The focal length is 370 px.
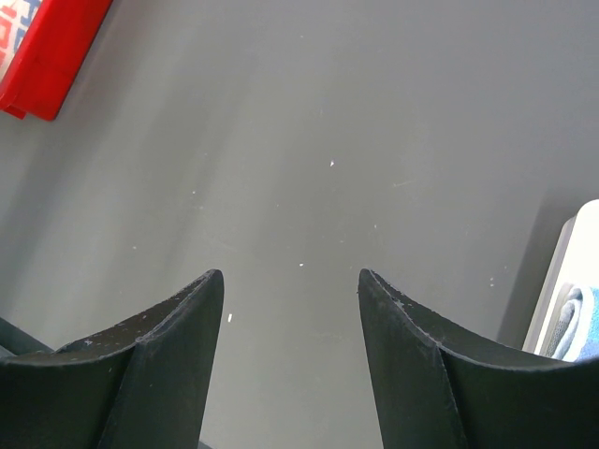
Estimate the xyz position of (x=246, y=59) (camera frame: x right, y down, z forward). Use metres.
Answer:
(-0.061, -0.195, 0.423)

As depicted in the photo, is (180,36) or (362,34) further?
(180,36)

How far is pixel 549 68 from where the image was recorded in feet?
1.093

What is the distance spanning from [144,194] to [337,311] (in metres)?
0.258

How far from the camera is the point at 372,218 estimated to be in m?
0.348

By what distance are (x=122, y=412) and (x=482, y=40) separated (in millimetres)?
419

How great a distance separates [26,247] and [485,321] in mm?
522

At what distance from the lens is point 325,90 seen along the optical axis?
0.389 m

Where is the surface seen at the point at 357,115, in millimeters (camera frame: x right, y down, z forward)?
(60, -114, 373)

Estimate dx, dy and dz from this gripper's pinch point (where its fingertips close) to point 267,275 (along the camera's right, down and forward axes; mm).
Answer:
(-28, 27, 215)

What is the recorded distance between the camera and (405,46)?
1.229ft

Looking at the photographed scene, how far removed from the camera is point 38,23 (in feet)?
1.367

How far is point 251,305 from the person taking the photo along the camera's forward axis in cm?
36.3

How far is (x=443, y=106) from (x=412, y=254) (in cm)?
14.8

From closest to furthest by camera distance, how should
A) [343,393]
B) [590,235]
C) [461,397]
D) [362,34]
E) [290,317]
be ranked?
[461,397] → [590,235] → [343,393] → [290,317] → [362,34]

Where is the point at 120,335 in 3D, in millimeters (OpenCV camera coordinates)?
(-40, 24, 82)

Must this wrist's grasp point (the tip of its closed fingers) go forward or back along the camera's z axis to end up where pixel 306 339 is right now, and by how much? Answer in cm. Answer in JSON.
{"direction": "forward", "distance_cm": 19.3}

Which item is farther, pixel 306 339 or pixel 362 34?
pixel 362 34

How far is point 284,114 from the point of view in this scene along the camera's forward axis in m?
0.396

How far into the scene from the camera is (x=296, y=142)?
1.263 feet

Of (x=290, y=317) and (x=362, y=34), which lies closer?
(x=290, y=317)

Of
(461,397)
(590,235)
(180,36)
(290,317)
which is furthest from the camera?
(180,36)

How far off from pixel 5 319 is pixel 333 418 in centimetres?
40.9

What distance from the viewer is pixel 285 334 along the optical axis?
0.348 metres

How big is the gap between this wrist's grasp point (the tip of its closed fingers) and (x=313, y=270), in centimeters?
20.6

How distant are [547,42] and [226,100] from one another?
1.072 ft

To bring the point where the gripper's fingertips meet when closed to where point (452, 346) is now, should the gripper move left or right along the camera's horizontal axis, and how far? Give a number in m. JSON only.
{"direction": "right", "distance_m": 0.036}
